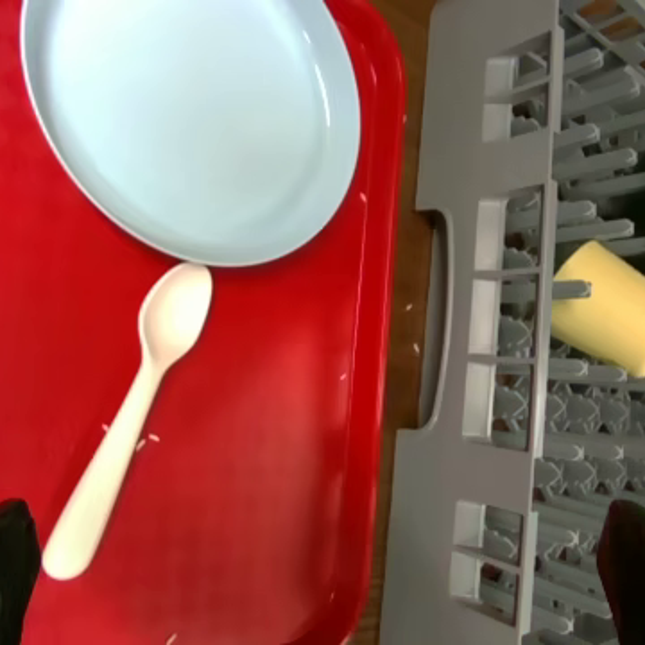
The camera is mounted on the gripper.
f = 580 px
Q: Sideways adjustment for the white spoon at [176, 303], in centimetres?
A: 7.4 cm to the left
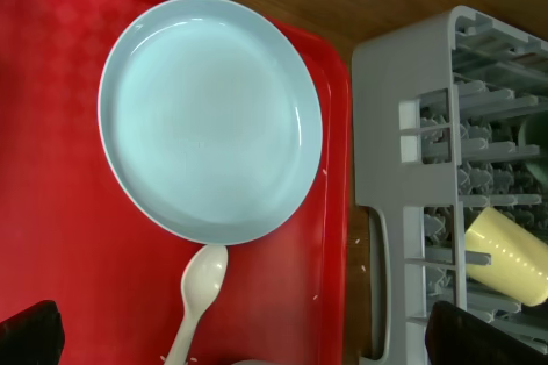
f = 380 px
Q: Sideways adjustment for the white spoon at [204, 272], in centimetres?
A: 3.1 cm to the left
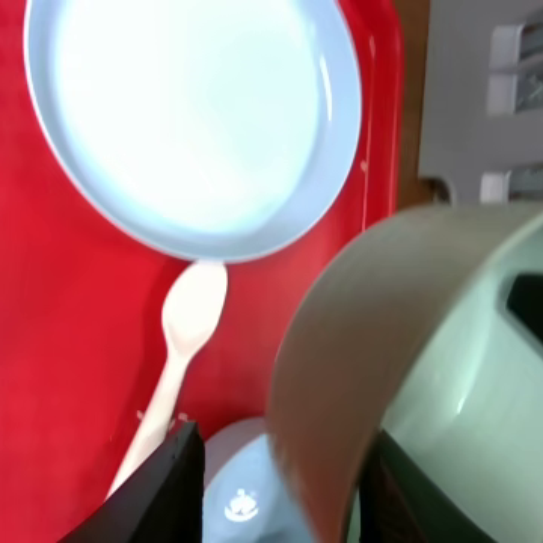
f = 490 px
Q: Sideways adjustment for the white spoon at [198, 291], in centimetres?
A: 4.5 cm to the left
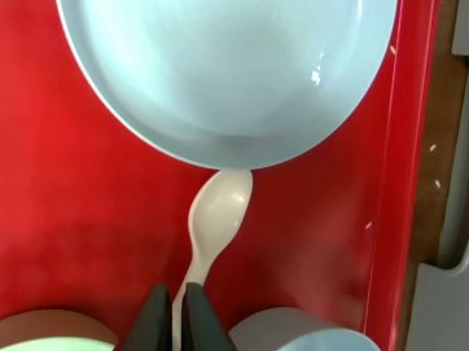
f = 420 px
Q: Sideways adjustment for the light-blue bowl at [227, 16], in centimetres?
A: 2.5 cm to the right
